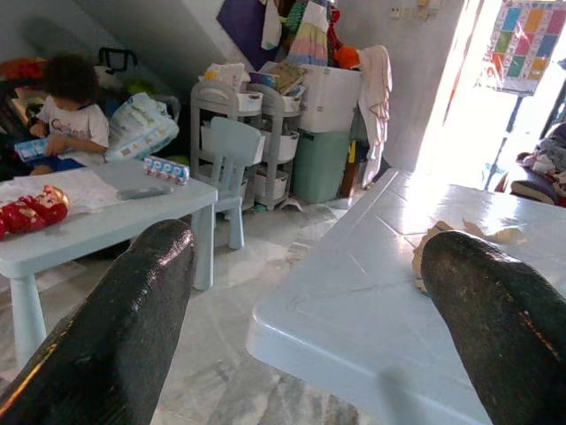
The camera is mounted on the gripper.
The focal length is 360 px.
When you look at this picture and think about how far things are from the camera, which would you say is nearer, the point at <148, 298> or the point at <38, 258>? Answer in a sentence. In the comparison between the point at <148, 298> and the point at <38, 258>, the closer to the camera is the point at <148, 298>.
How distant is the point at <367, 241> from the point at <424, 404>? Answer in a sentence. The segment joining the point at <424, 404> and the point at <367, 241> has a length of 25.2 centimeters.
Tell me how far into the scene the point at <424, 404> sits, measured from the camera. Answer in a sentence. The photo places the point at <424, 404> at a depth of 25.9 centimeters.
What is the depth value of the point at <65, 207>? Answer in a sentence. From the viewpoint of this photo, the point at <65, 207> is 95.4 centimeters away.
